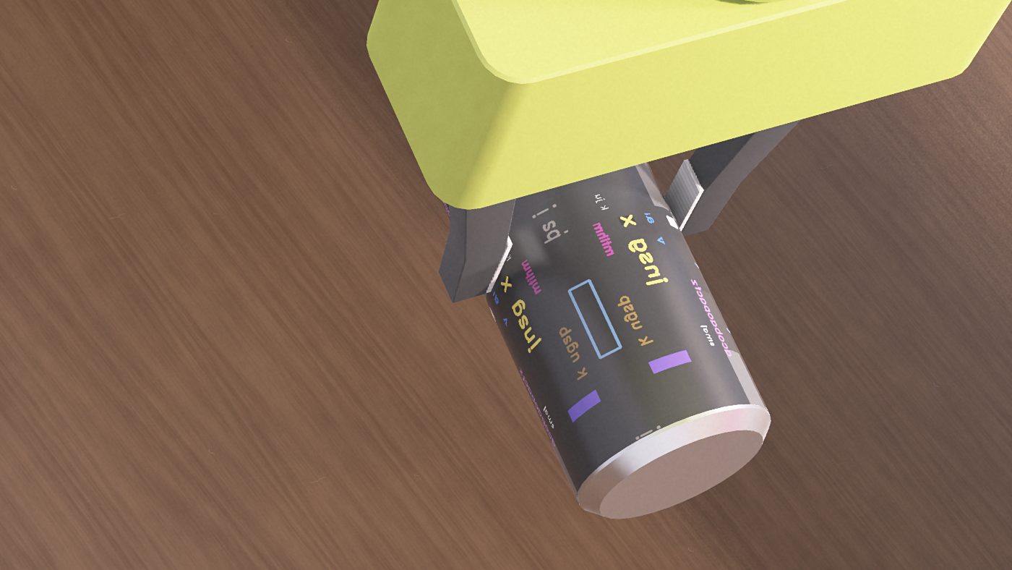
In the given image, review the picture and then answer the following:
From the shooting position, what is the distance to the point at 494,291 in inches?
31.33

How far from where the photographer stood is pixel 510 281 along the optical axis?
0.79 metres

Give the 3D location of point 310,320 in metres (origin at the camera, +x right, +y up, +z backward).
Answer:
(-0.113, -0.021, -1.808)

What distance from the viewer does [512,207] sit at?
2.471 feet

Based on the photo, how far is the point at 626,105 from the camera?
0.68m

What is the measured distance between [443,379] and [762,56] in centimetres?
113.6

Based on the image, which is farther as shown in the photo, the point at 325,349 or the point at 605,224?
the point at 325,349

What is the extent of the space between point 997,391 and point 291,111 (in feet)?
1.50

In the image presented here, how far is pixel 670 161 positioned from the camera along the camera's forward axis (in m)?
1.91

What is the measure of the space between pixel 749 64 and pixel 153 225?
116.2cm

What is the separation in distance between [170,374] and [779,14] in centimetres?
113.9

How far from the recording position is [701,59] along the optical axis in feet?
2.20

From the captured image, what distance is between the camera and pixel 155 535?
5.661ft

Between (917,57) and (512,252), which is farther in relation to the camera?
(512,252)

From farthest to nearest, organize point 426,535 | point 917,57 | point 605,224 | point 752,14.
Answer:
point 426,535
point 605,224
point 917,57
point 752,14

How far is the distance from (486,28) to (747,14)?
5.8 centimetres

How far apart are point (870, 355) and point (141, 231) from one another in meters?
0.44

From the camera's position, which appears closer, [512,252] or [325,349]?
[512,252]

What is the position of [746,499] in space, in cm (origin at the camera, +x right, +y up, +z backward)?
(14.0, -12.4, -181.5)

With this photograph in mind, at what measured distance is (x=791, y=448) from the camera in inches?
72.33

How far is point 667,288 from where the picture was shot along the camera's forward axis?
30.69 inches

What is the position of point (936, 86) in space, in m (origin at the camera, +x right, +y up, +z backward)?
(0.273, 0.126, -1.982)

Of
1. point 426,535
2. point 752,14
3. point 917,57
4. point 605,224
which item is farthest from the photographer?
point 426,535
